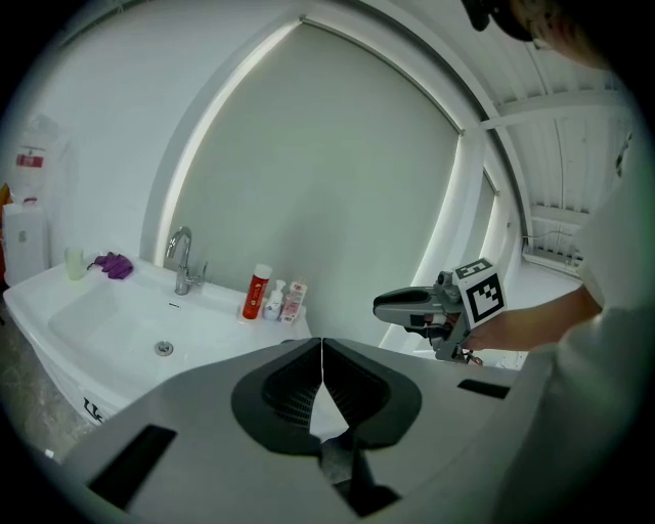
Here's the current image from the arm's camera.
The actual distance between point 350,345 and point 248,279 is close to 756 mm.
As the crow flies, point 456,309 to point 405,291 is 97 mm.
In camera coordinates, point 248,279 has a depth of 725 mm.
The depth of point 350,345 is 90 mm.
The extra depth of point 405,291 over point 456,309 is 91 mm.
From the viewpoint of this photo, point 276,261 is 747 mm away.
Measured in 3D, the distance from point 303,251 to point 276,261 is 143 mm.
Point 303,251 appears at a camera distance of 775 mm.
